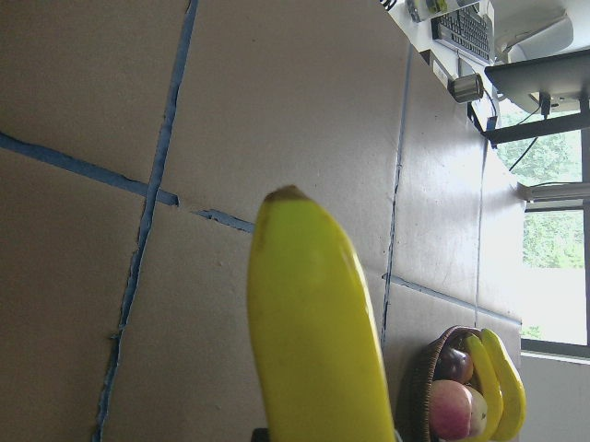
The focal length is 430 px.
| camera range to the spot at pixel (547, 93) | 1029mm |
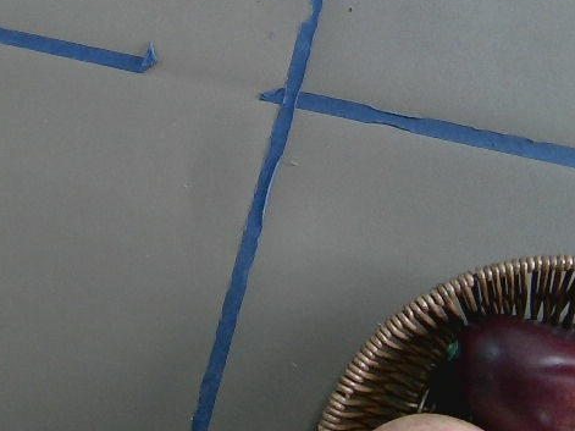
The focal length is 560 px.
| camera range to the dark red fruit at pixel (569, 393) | 238mm |
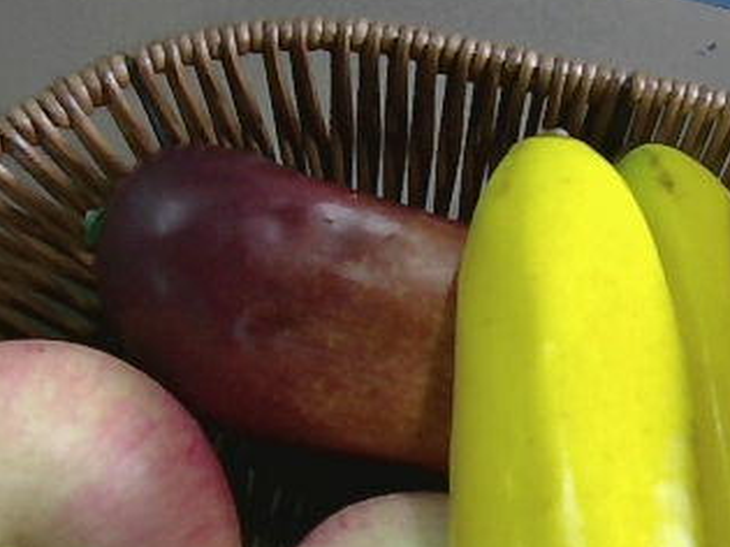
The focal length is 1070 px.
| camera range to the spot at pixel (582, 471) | 158mm |
